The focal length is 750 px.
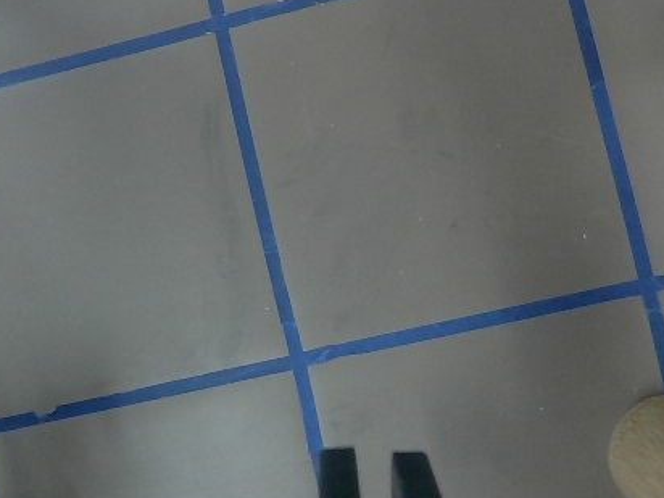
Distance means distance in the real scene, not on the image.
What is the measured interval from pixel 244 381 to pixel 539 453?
20.2cm

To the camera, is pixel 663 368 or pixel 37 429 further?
pixel 37 429

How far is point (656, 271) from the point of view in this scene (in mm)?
494

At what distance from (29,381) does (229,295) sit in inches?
6.11

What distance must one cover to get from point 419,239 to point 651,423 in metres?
0.180

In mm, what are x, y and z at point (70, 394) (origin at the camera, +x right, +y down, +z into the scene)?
(-183, 101, 525)

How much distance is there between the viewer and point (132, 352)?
0.521 m

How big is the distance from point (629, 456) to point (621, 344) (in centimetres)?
7.3

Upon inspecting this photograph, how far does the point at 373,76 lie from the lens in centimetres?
50.5

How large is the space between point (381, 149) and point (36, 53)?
253mm

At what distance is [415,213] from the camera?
1.654 feet

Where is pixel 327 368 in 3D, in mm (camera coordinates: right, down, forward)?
(-3, 81, 511)

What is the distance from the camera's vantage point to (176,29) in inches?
20.26

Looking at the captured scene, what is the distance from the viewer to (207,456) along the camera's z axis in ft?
1.699

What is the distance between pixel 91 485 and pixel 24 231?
0.604 ft

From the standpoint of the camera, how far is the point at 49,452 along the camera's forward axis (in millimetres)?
527

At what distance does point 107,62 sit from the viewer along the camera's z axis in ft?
1.701

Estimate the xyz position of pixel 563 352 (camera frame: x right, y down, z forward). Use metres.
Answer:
(0.152, 0.068, 0.499)

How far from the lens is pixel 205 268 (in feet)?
1.692
